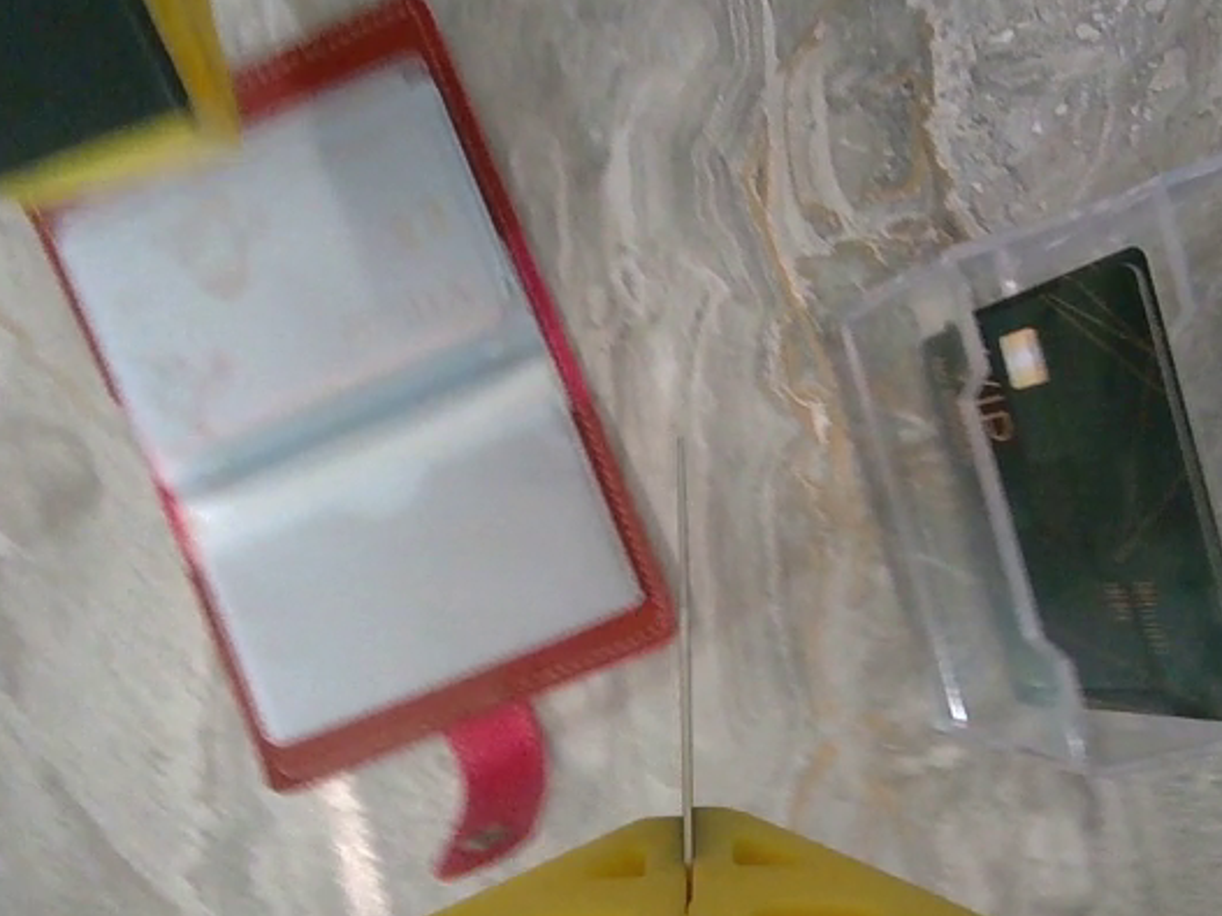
Estimate the physical length of the dark card near x=1104, y=504 from the picture. Use millimetres. Roughly is fine.
Answer:
83 mm
So how far away from us is the dark card near x=1104, y=504 in this picture in millimetres? Roughly is fine.
Answer:
169 mm
how far the thin card near x=682, y=631 from the dark card near x=1104, y=504
Use millimetres. Roughly is fine.
Answer:
95 mm
